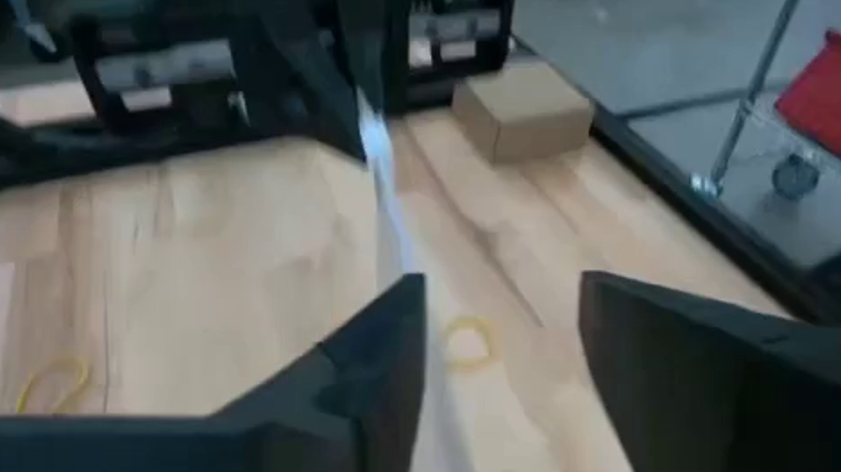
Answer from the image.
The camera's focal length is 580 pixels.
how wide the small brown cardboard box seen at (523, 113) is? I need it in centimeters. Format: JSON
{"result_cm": 13.2}
